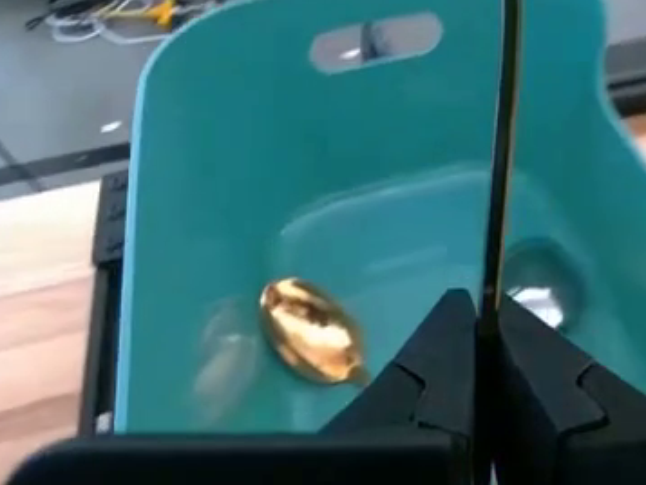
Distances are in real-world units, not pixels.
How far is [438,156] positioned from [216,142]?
0.385 ft

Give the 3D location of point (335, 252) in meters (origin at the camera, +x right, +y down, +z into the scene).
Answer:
(0.007, 0.005, 0.302)

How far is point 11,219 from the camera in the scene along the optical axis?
360mm

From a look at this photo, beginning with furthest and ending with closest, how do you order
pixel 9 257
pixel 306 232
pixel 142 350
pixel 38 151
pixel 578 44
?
pixel 38 151
pixel 9 257
pixel 306 232
pixel 578 44
pixel 142 350

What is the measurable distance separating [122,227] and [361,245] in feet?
0.422

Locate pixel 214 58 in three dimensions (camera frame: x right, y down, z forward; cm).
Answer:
(-4.3, -7.5, 24.6)

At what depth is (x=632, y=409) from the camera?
5.9 cm

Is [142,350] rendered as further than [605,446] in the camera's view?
Yes

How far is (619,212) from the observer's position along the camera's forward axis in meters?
0.235

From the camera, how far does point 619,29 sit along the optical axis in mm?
1657

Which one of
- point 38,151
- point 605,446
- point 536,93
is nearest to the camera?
point 605,446

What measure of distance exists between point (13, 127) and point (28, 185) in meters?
0.244

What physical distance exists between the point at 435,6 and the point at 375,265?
126 millimetres

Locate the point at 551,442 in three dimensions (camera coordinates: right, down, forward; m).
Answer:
(0.024, 0.021, 0.060)

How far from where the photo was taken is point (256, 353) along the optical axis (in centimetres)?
24.8

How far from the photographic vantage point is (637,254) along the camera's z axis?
0.227 meters

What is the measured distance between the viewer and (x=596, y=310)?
0.839 ft

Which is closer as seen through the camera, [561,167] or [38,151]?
[561,167]

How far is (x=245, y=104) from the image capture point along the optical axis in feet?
0.863

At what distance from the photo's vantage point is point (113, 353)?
298mm

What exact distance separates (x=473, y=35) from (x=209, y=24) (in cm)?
11.5

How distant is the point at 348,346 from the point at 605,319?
0.117m

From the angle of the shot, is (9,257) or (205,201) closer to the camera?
(205,201)
